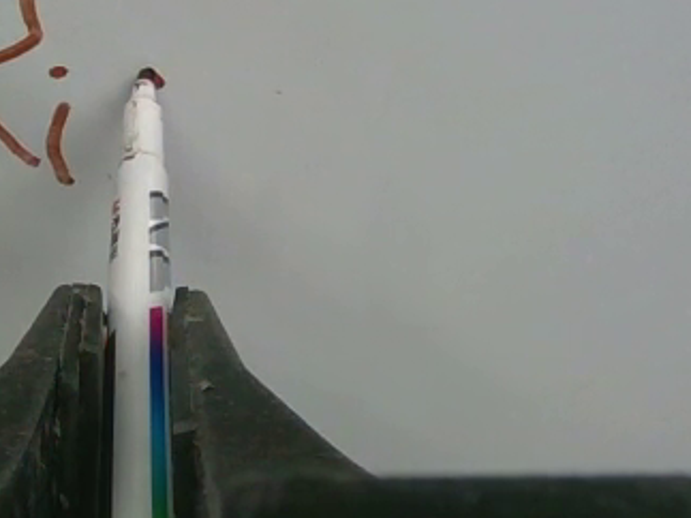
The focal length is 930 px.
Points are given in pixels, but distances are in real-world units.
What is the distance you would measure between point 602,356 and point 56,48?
0.160 m

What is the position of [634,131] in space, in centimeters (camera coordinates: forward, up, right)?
(22.4, 2.9, 6.4)

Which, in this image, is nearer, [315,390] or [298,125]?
[298,125]

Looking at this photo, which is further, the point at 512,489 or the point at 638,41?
the point at 638,41

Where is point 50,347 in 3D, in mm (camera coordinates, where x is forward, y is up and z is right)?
(108, -11, -35)

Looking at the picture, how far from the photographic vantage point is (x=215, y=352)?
11.5 cm

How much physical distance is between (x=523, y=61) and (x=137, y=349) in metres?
0.123

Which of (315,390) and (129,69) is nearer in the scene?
(129,69)

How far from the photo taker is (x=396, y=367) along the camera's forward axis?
24.7cm

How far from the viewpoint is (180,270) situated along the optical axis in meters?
0.219

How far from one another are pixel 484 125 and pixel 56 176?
9.7cm

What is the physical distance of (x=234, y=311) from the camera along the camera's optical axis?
8.99 inches

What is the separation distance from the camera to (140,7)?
0.609ft

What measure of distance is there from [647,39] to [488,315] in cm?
7.5

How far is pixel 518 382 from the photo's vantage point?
25.7 centimetres

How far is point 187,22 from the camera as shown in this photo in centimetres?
18.9

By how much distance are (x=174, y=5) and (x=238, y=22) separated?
1.4 centimetres

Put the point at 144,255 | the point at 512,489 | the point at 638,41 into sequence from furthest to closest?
the point at 638,41
the point at 144,255
the point at 512,489

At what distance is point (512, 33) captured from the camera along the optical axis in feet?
0.674

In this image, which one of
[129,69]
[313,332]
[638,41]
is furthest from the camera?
[313,332]

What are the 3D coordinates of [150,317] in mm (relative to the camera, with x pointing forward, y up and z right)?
(128, -8, -27)

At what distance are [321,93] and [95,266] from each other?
6.7 centimetres

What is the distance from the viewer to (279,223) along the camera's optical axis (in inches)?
8.60
